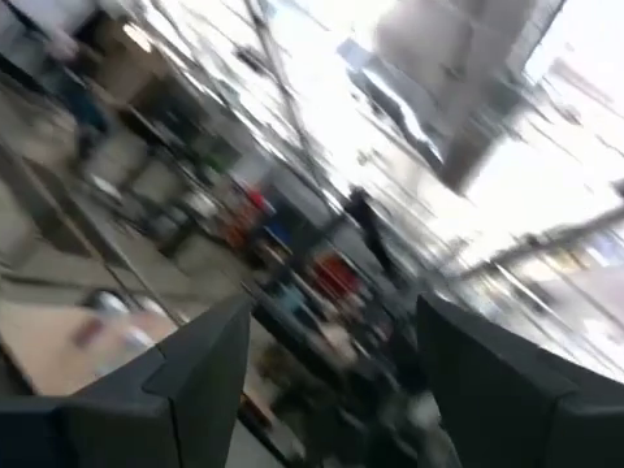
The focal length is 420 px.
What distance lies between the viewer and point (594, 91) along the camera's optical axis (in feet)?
7.623

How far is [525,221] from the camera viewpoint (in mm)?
3396

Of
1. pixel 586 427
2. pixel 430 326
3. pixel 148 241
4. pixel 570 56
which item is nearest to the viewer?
pixel 586 427

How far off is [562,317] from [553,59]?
8.123 ft

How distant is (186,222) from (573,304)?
3700 millimetres

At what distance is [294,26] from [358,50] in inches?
26.51

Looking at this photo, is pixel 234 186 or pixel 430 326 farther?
pixel 234 186

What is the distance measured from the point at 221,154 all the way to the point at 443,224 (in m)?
2.372

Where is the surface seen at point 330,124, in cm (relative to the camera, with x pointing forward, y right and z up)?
(417.1, 18.0, 108.1)

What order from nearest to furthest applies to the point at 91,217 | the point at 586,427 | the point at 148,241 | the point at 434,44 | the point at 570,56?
the point at 586,427 → the point at 570,56 → the point at 434,44 → the point at 91,217 → the point at 148,241

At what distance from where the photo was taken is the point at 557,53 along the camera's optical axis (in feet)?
7.381

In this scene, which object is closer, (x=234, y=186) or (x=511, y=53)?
(x=511, y=53)

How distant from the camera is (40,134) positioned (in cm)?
357.2

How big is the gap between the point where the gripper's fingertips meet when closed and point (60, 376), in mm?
401

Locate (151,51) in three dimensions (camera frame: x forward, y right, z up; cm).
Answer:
(416.7, -161.8, 183.6)

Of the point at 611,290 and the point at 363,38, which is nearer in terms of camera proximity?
the point at 363,38

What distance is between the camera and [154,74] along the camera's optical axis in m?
4.233

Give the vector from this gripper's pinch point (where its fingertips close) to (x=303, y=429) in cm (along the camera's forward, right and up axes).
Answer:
(68.4, -2.3, -35.2)

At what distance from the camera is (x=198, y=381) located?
66 millimetres

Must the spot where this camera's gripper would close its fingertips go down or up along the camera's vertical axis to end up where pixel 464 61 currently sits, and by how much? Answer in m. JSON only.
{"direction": "up", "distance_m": 1.083}

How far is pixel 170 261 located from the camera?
3.429 meters

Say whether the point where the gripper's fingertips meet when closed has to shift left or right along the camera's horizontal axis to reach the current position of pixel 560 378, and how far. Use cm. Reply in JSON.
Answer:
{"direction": "right", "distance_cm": 3.2}

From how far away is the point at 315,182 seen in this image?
4413 mm

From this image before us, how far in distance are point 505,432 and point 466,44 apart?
285.2cm

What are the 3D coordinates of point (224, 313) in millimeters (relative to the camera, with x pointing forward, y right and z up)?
(90, -19, -17)

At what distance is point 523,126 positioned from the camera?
2759 millimetres

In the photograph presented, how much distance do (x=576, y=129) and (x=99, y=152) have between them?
3844 mm
